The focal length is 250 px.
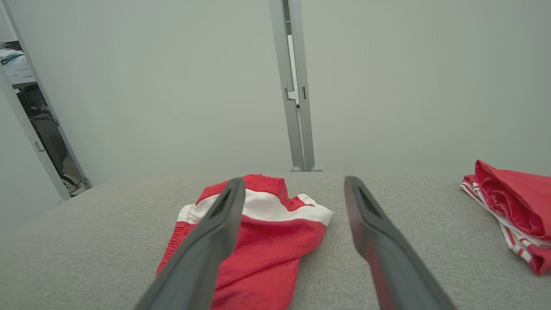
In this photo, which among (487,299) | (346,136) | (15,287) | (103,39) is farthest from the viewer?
(103,39)

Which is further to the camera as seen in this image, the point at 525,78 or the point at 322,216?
the point at 525,78

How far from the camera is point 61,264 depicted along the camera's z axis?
0.357 metres

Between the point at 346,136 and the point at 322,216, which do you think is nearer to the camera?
the point at 322,216

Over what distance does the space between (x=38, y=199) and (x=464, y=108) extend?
4.507ft

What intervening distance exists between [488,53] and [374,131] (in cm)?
33.8

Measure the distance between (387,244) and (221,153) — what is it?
892 mm

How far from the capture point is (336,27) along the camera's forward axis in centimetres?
67.4

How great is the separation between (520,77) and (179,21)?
96.2cm

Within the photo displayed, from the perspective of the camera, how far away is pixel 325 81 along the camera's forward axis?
2.406ft

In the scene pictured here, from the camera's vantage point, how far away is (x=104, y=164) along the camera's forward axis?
111.6cm

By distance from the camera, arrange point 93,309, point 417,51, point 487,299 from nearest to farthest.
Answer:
point 487,299 → point 93,309 → point 417,51

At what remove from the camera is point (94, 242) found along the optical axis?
394mm

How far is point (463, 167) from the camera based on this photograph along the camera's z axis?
71.8 centimetres

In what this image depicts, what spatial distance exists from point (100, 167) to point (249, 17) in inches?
36.54

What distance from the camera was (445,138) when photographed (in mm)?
705

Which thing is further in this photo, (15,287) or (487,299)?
(15,287)

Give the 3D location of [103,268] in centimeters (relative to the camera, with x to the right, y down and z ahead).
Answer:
(-23.2, 15.3, 33.2)

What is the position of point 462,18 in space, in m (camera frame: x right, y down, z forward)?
(0.458, -0.334, 0.591)

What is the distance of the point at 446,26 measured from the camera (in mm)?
605

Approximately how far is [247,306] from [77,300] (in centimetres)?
23.3

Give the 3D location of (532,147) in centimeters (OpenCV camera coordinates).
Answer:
(72.0, -2.2, 65.1)

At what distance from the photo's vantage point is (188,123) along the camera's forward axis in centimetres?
91.8
